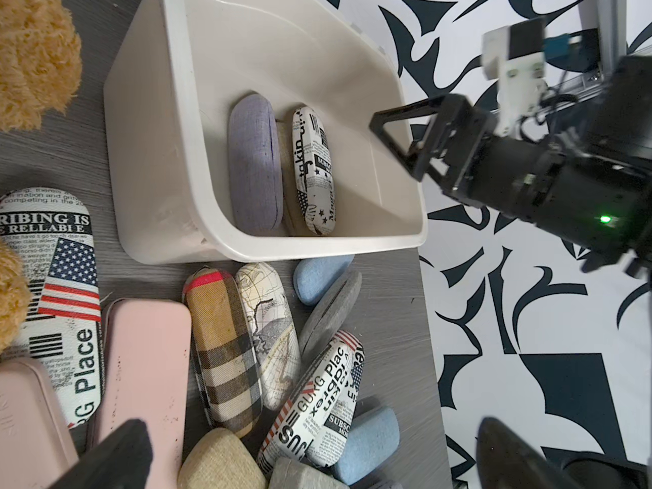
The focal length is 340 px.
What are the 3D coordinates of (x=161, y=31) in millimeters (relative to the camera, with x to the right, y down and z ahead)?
(-92, -112, 184)

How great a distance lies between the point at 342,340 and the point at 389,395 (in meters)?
0.235

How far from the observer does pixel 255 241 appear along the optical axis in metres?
0.199

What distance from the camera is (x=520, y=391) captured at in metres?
0.751

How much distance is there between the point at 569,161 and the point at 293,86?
1.009 feet

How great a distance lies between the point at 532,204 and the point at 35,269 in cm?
36.6

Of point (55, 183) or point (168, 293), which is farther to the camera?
point (168, 293)

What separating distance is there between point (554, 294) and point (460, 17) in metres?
0.535

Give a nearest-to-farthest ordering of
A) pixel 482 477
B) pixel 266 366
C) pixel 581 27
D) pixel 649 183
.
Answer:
pixel 482 477 → pixel 649 183 → pixel 266 366 → pixel 581 27

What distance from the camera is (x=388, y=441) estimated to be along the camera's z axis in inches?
20.43

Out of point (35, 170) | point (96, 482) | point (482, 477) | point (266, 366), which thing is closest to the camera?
point (96, 482)

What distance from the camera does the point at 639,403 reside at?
640mm

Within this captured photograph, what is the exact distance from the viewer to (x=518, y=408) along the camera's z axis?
0.749 m

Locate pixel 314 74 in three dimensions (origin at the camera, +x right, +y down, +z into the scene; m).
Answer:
(-0.016, -0.198, 0.422)

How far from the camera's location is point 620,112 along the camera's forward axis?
23.0 cm

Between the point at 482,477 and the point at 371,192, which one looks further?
the point at 371,192

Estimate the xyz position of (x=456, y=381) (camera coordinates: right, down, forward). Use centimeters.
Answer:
(30.9, 30.7, 83.1)

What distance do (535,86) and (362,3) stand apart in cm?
31.7

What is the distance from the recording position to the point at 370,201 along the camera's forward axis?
454mm

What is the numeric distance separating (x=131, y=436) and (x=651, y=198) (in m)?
0.311

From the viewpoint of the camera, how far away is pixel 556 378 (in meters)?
0.716

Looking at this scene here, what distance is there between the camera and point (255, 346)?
35.8 centimetres

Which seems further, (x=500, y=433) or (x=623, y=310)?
(x=623, y=310)
